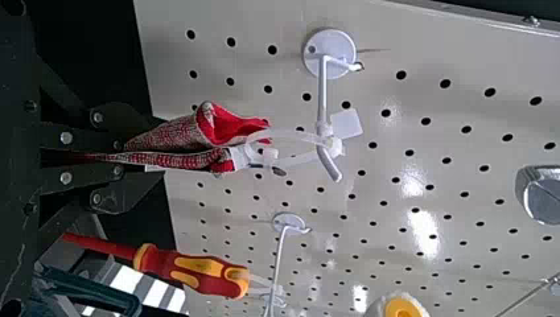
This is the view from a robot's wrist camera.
Operator: checking depth order, pixel (377,254) or pixel (138,17) nearer the camera? Tell me briefly.
Robot: Pixel (138,17) is closer.
Operator: Find the depth of pixel (374,65). No need to be exact. Tell me briefly.
Robot: That's 0.19 meters.
Operator: Pixel (318,44) or pixel (522,287): which one is nearer the camera? Tell me briefly.
Robot: Pretty sure it's pixel (318,44).
Operator: camera to pixel (544,37) distance pls
No need to be exact. Tell me briefly.
Robot: Estimated at 0.16 meters.
